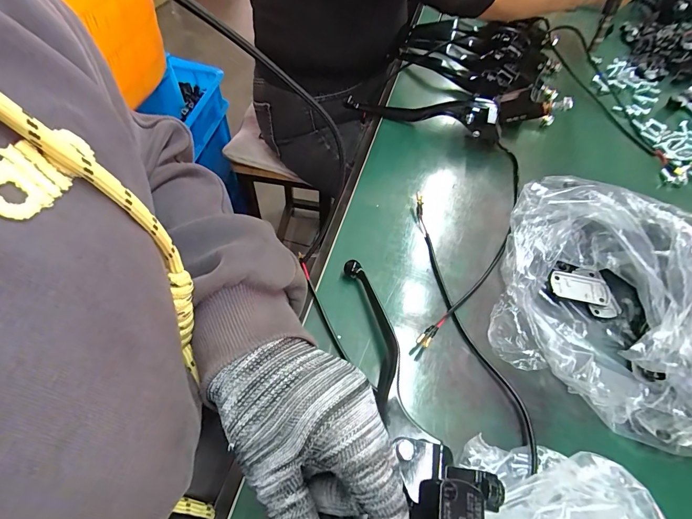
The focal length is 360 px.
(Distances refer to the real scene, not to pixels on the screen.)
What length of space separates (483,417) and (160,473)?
0.23 metres

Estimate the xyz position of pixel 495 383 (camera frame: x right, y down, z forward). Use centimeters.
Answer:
(12.0, 9.9, 29.2)

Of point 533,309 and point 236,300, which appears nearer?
point 236,300

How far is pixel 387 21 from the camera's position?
1.858 feet

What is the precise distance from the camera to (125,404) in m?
0.14

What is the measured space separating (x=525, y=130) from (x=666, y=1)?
37.7 centimetres

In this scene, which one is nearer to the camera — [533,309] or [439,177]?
[533,309]

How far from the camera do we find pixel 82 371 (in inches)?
5.15

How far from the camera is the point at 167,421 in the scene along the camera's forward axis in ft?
0.51

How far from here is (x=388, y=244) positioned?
364 millimetres

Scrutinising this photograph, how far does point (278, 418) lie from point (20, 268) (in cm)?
12.5

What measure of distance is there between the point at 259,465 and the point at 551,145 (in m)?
0.49

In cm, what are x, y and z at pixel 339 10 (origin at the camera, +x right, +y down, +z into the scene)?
(-1.1, -40.5, 59.5)

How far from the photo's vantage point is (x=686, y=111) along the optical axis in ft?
1.59

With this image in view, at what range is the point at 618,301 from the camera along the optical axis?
1.100 ft

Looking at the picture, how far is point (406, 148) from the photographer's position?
454 mm

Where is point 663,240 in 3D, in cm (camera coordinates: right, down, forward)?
(26.3, -1.5, 30.3)

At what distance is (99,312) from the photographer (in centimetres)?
13.8

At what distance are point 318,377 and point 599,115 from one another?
53.6 cm

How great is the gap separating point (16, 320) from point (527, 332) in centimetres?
30.5

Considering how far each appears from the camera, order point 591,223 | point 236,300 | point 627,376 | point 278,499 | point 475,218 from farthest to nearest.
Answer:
point 475,218 → point 591,223 → point 627,376 → point 236,300 → point 278,499

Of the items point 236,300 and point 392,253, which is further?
point 392,253

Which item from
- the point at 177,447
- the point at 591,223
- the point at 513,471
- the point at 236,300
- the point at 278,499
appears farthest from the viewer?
the point at 591,223
